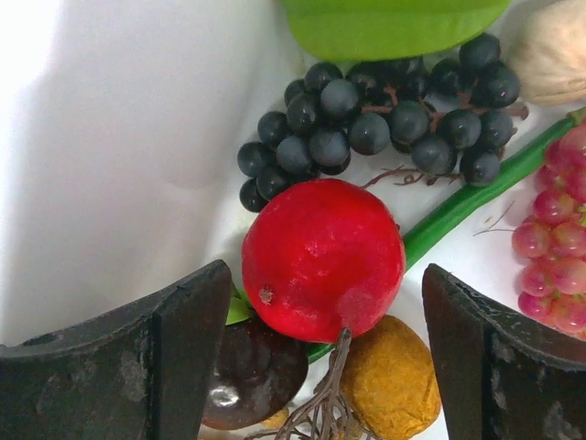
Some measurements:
In this image, how far are the gripper's fingertips from the pale garlic bulb?
A: 211 millimeters B: 315 millimeters C: 142 millimeters D: 469 millimeters
C: 142 millimeters
In this image, how far are the gripper's fingertips from the green stalk?
A: 200 millimeters B: 23 millimeters C: 97 millimeters D: 47 millimeters
C: 97 millimeters
In this image, how far are the gripper's fingertips from the red round fruit @ column 320, row 257? A rough figure will do.
8 millimeters
In this image, how far are the gripper's fingertips from the dark round fruit @ column 252, row 371?
A: 69 millimeters B: 42 millimeters C: 111 millimeters D: 180 millimeters
A: 69 millimeters
